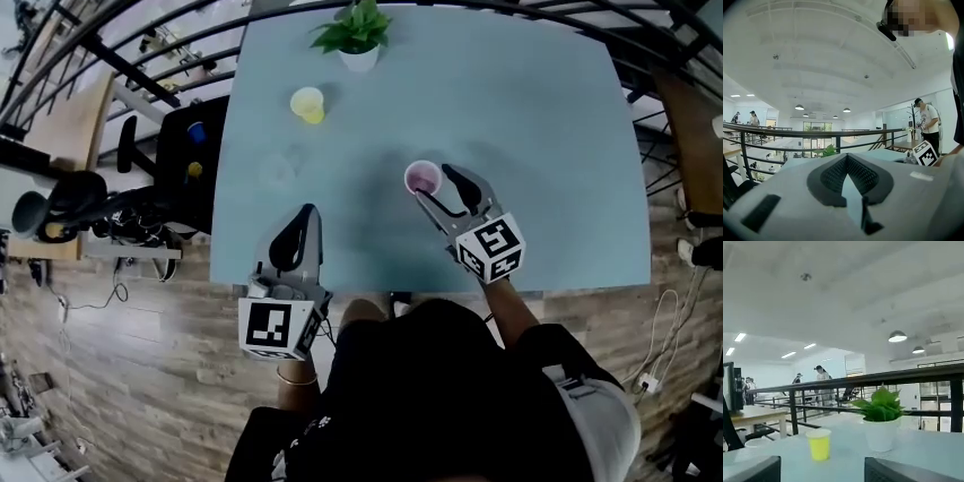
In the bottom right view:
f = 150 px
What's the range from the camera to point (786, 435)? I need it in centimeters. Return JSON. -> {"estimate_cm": 124.7}
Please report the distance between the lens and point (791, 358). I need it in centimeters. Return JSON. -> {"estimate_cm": 590.8}
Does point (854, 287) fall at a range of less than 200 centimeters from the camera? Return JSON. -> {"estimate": false}
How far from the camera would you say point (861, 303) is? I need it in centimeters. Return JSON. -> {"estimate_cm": 491.8}
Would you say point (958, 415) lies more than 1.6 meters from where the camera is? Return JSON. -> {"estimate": false}
